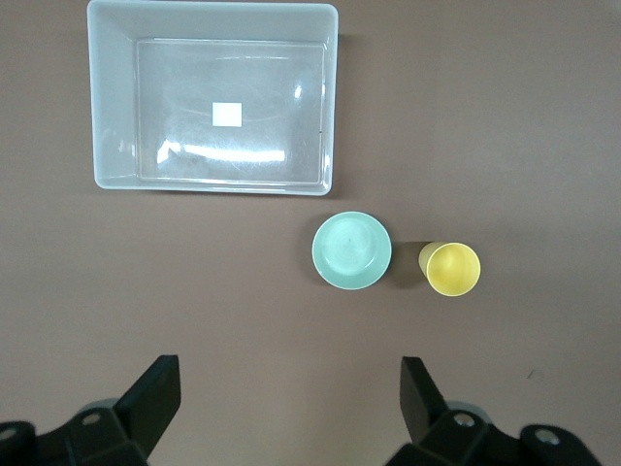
Q1. Give an estimate of the distance between point (279,114) and point (570,395). Use inches. No need to be exact. Write numbers in words.
A1. twenty-seven inches

Q2. Give an estimate of the distance between point (559,106) and point (196,92). Use inches. No need to be exact. Write numbers in words.
A2. twenty-two inches

Q3. Give an estimate of the distance between point (91,310) and point (117,112). Use inches. No need to be exact. Write numbers in words.
A3. thirteen inches

Q4. Let me know the depth of point (15,401). Use inches. No need to be exact. Write numbers in words.
A4. twenty-six inches

Q5. Camera-to-point (117,112) range in inches? No need to be exact. Write numbers in words.
A5. twenty-two inches

